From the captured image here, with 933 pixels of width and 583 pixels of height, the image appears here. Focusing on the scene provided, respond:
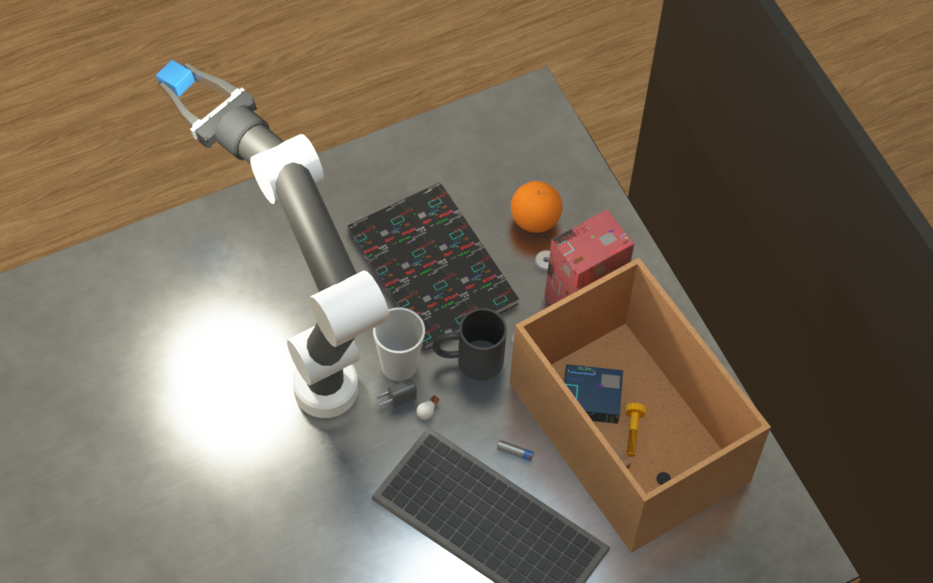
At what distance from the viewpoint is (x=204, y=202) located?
9.686ft

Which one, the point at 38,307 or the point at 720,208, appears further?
the point at 720,208

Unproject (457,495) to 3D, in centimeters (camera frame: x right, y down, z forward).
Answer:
(-1.2, 27.5, 271.3)

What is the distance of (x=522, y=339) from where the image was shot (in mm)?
2672

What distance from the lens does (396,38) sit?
167.46 inches

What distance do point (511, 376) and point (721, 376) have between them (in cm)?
31.0

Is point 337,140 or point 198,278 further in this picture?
point 337,140

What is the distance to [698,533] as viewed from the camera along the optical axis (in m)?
2.71

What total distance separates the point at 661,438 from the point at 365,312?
557mm

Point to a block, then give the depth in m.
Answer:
(176,77), 2.757 m

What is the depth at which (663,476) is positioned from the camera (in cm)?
274.8

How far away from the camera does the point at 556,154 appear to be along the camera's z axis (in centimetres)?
301.2

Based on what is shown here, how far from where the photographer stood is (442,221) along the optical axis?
2.93m

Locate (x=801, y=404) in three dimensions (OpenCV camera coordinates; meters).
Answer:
(0.535, 0.181, 3.211)

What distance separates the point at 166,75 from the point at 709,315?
1.12m

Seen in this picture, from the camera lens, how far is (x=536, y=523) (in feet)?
8.84

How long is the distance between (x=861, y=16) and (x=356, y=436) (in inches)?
78.96

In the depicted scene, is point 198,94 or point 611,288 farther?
point 198,94

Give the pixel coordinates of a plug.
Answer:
(400, 393)
